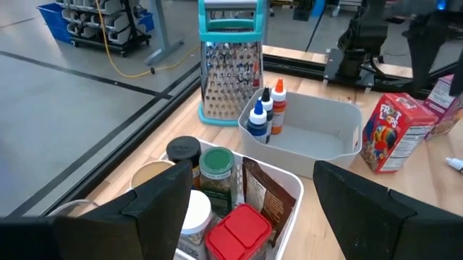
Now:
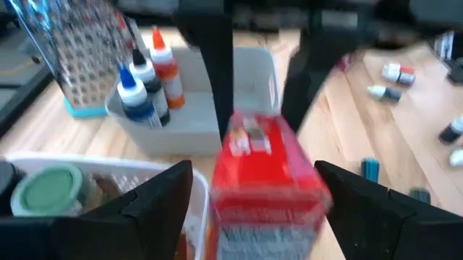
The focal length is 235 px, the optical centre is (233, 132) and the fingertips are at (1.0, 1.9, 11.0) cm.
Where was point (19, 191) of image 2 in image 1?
[203, 156]
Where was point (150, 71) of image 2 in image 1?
[270, 105]
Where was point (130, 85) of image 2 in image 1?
[259, 112]
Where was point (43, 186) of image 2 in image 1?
[213, 157]
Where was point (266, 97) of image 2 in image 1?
[348, 145]
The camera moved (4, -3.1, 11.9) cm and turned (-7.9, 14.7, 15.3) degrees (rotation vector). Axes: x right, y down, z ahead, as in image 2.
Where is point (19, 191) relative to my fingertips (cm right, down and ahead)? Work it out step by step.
In image 1: (203, 156)
Lens distortion: small
With the camera's turn undone = (203, 156) rotated by (7.9, -14.7, -15.3) degrees = (143, 140)
Parallax in x = 143 − 19 = 124 px
Pixels from centre = 143 − 233 = -90 px
Depth = (focal length × move right − pixels from centre × move ahead) ÷ parallax = (235 × 4 − (-90) × 11.9) ÷ 124 = (940 − (-1071)) ÷ 124 = 2011 ÷ 124 = 16.2 cm
Right of the camera ≈ -14.9 cm
Down from the camera ≈ 4.1 cm
From the fingertips = (right, down, depth) − fingertips = (-14.9, 4.1, 16.2) − (1.0, 1.9, 11.0) = (-15.9, 2.2, 5.2) cm
Is that point where the fingertips would close? no
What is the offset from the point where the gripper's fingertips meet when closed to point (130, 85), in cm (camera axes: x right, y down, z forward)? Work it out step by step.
In image 1: (259, 112)
Lens distortion: small
With the camera's turn undone = (259, 112) rotated by (7.9, -14.7, -15.3) degrees = (188, 80)
Parallax in x = 188 − 130 = 58 px
Pixels from centre = 188 − 233 = -45 px
Depth = (focal length × move right − pixels from centre × move ahead) ÷ parallax = (235 × 4 − (-45) × 11.9) ÷ 58 = (940 − (-535.5)) ÷ 58 = 1475.5 ÷ 58 = 25.4 cm
Right of the camera = (x − centre x) × depth ÷ focal length = (130 − 233) × 25.4 ÷ 235 = -11.1 cm
Down from the camera = (y − centre y) × depth ÷ focal length = (85 − 132) × 25.4 ÷ 235 = -5.1 cm
From the fingertips = (right, down, depth) − fingertips = (-11.1, -5.1, 25.4) − (1.0, 1.9, 11.0) = (-12.1, -7.0, 14.4) cm
Is that point where the fingertips would close? no
